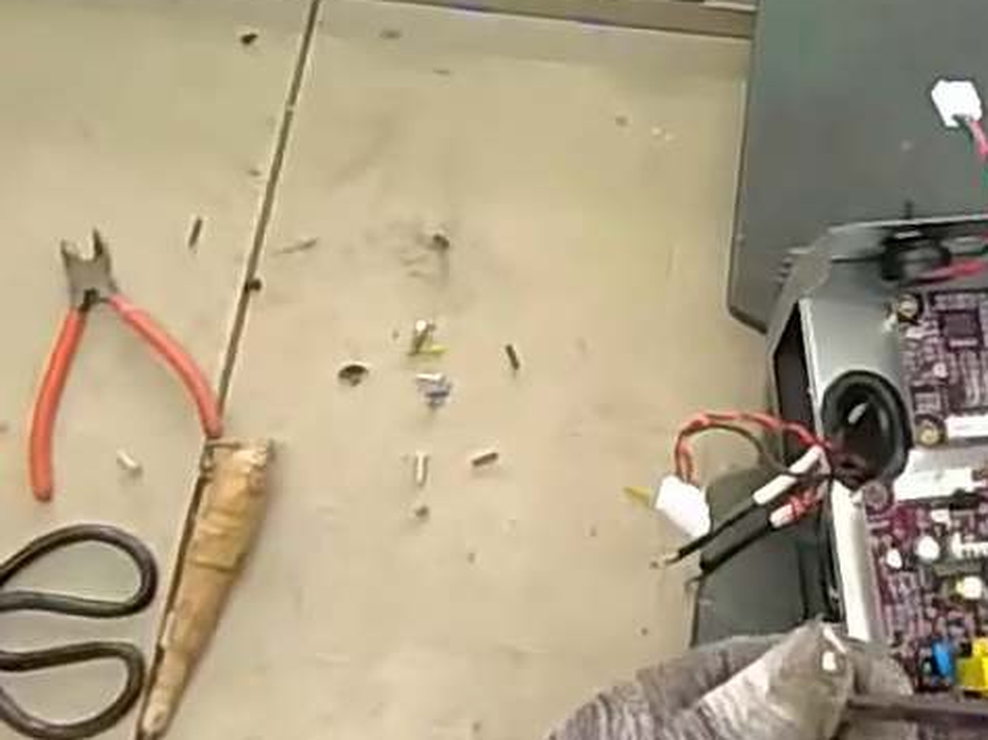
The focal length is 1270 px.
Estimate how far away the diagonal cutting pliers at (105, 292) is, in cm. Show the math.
Opposite edges: (96, 231), (38, 502)
Actual span across the view ≈ 15.8 cm
Apparent span = √((96 − 38)² + (502 − 231)²) = 277 px
Distance from the camera = focal length × actual span / apparent span = 1270 × 15.8 / 277 = 72.4 cm
